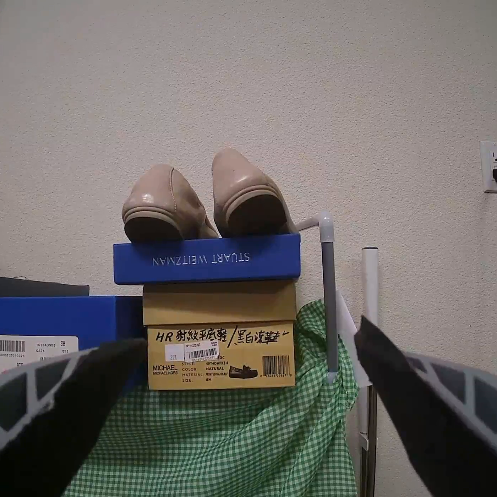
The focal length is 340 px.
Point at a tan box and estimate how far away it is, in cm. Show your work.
Pixel: (216, 335)
Edge pixels: (147, 338), (293, 333)
Apparent size = sqrt((293 - 147)**2 + (338 - 333)**2) = 146 px
Physical size ~ 13.9 cm
Distance from the camera = focal length * physical size / apparent size = 340 * 13.9 / 146 = 32.4 cm
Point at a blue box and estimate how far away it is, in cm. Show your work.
Pixel: (248, 256)
Edge pixels: (113, 262), (300, 256)
Apparent size = sqrt((300 - 113)**2 + (262 - 256)**2) = 187 px
Physical size ~ 16.6 cm
Distance from the camera = focal length * physical size / apparent size = 340 * 16.6 / 187 = 30.2 cm
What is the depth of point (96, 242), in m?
0.657
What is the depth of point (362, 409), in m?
0.618
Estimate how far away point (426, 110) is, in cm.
68.1
